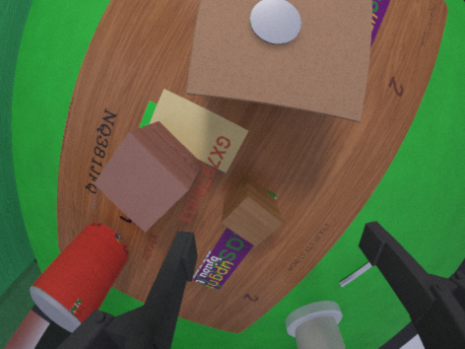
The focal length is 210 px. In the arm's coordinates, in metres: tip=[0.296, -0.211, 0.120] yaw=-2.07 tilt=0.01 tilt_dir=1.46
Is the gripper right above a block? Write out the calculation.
Block: at (250, 211)
Where the gripper would land: (265, 176)
Gap right in the image ≈ -0.015 m
Gap up in the image ≈ -0.010 m
Image right, in the arm's axes = (cos(yaw), sin(yaw)) = (cos(-2.07), sin(-2.07)) = (-0.479, -0.878)
Image up, in the arm's axes = (-sin(yaw), cos(yaw)) = (0.878, -0.479)
Move = gap right * image right + gap up * image up = -0.015 * (-0.479, -0.878) + (-0.010) * (0.878, -0.479) = (-0.002, 0.018) m
New position = tip + move = (0.296, -0.211) + (-0.002, 0.018) = (0.294, -0.193) m
Distance to move = sqrt((-0.002)^2 + 0.018^2) = 0.018 m
Lined up (within 0.02 m)? 0.018 < 0.02, so yes
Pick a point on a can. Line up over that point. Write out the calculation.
Can: at (81, 276)
Where the gripper would land: (265, 176)
Gap right in the image ≈ -0.166 m
Gap up in the image ≈ -0.068 m
Image right, in the arm's axes = (cos(yaw), sin(yaw)) = (cos(-2.07), sin(-2.07)) = (-0.479, -0.878)
Image up, in the arm's axes = (-sin(yaw), cos(yaw)) = (0.878, -0.479)
Move = gap right * image right + gap up * image up = -0.166 * (-0.479, -0.878) + (-0.068) * (0.878, -0.479) = (0.020, 0.178) m
New position = tip + move = (0.296, -0.211) + (0.020, 0.178) = (0.316, -0.033) m
Distance to move = sqrt(0.020^2 + 0.178^2) = 0.179 m
Lined up before the move (within 0.02 m)? 0.179 >= 0.02, so no
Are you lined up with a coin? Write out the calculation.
Coin: at (275, 21)
Where the gripper would land: (265, 176)
Gap right in the image ≈ -0.004 m
Gap up in the image ≈ 0.108 m
Image right, in the arm's axes = (cos(yaw), sin(yaw)) = (cos(-2.07), sin(-2.07)) = (-0.479, -0.878)
Image up, in the arm's axes = (-sin(yaw), cos(yaw)) = (0.878, -0.479)
Move = gap right * image right + gap up * image up = -0.004 * (-0.479, -0.878) + 0.108 * (0.878, -0.479) = (0.097, -0.048) m
New position = tip + move = (0.296, -0.211) + (0.097, -0.048) = (0.393, -0.259) m
Distance to move = sqrt(0.097^2 + (-0.048)^2) = 0.108 m
Lined up (within 0.02 m)? 0.108 >= 0.02, so no
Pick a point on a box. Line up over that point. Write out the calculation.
Box: at (293, 66)
Where the gripper would land: (265, 176)
Gap right in the image ≈ 0.004 m
Gap up in the image ≈ 0.085 m
Image right, in the arm's axes = (cos(yaw), sin(yaw)) = (cos(-2.07), sin(-2.07)) = (-0.479, -0.878)
Image up, in the arm's axes = (-sin(yaw), cos(yaw)) = (0.878, -0.479)
Move = gap right * image right + gap up * image up = 0.004 * (-0.479, -0.878) + 0.085 * (0.878, -0.479) = (0.073, -0.044) m
New position = tip + move = (0.296, -0.211) + (0.073, -0.044) = (0.369, -0.255) m
Distance to move = sqrt(0.073^2 + (-0.044)^2) = 0.085 m
Lined up before the move (within 0.02 m)? 0.085 >= 0.02, so no
